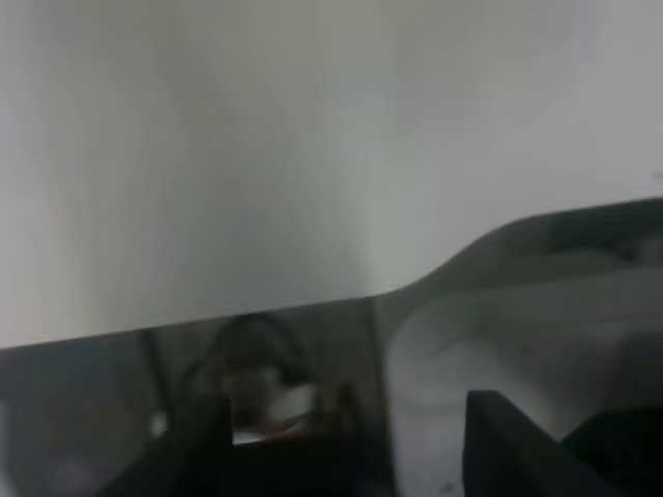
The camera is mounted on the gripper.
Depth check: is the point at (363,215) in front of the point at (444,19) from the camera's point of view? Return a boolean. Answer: False
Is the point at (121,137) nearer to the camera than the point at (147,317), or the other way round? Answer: The point at (121,137).
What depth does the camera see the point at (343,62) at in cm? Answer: 21.4 cm.
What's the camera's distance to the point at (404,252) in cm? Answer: 24.8 cm.
